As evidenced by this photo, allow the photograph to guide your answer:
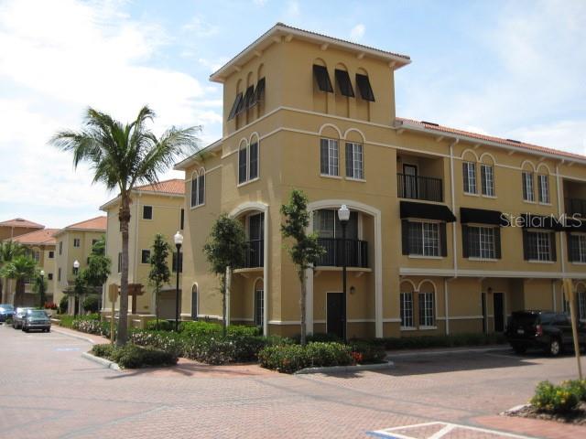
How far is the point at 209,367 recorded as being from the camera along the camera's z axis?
58.4 ft

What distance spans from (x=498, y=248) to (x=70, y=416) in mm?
22083

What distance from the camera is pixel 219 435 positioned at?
9156 millimetres

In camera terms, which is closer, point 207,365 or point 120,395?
point 120,395

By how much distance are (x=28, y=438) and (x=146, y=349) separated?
9.46 metres

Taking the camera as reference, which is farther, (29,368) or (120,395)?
(29,368)

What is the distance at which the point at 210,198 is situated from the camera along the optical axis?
1144 inches

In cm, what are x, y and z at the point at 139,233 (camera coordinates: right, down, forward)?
(-1072, 99, 4125)

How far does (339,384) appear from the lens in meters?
14.9

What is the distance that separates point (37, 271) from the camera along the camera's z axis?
5797cm

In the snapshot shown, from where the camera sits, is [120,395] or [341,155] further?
[341,155]

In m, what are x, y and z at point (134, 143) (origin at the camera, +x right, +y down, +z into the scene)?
(-5.38, -2.59, 19.98)

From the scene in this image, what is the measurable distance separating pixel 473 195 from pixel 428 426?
62.8 ft

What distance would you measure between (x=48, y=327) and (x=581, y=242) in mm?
31601

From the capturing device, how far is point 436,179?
1050 inches

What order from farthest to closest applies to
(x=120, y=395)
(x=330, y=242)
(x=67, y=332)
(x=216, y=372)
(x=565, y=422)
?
(x=67, y=332) > (x=330, y=242) > (x=216, y=372) > (x=120, y=395) > (x=565, y=422)

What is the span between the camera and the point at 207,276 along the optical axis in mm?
28141

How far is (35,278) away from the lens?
194 feet

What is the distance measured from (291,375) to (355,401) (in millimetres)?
4159

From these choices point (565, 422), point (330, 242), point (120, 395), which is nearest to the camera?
point (565, 422)

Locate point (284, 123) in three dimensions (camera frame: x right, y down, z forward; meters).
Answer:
(-0.33, -3.61, 22.25)

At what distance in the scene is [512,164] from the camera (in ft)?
95.5

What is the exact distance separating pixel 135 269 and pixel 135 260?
0.64 metres
